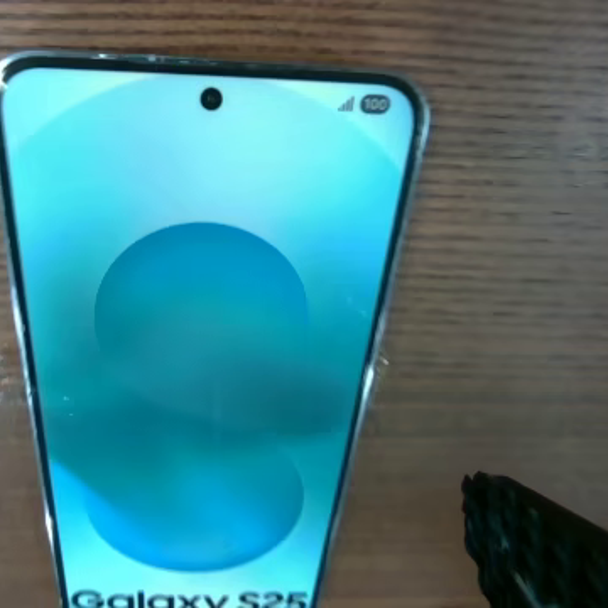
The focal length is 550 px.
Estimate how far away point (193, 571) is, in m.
0.141
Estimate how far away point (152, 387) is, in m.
0.112
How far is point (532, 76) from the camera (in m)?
0.097
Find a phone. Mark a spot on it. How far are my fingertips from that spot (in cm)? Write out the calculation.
Where the fingertips would meet: pixel (218, 499), depth ~ 9.5 cm
Phone: pixel (206, 178), depth ~ 9.4 cm
Ahead = object depth - fingertip depth = 9.4 - 9.5 = -0.1 cm
Right of the fingertips ~ -0.2 cm
Down from the fingertips ~ -5.5 cm
Distance = sqrt(ahead**2 + right**2 + down**2) = sqrt((-0.1)**2 + (-0.2)**2 + (-5.5)**2) = 5.5 cm
